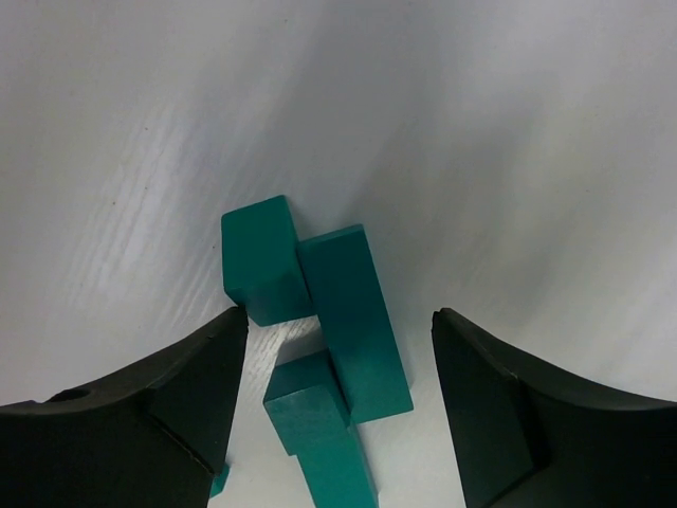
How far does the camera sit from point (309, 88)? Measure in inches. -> 5.6 inches
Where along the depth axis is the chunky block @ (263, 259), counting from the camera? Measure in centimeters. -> 14.0 centimeters
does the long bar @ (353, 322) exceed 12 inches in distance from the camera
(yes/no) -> no
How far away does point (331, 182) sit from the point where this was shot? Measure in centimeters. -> 15.2 centimeters
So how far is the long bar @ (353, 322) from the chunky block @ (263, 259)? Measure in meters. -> 0.040 meters
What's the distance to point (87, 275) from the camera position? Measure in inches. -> 6.3 inches
